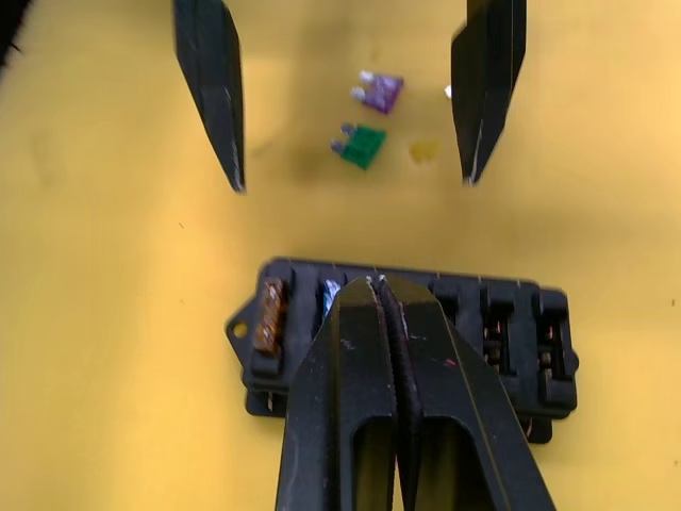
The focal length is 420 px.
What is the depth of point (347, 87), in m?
0.17
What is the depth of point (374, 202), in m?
0.15
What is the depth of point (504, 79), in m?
0.12
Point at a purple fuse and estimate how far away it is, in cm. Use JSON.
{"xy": [384, 87], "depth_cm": 17.5}
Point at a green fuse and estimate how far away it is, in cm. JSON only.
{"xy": [365, 141], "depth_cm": 16.2}
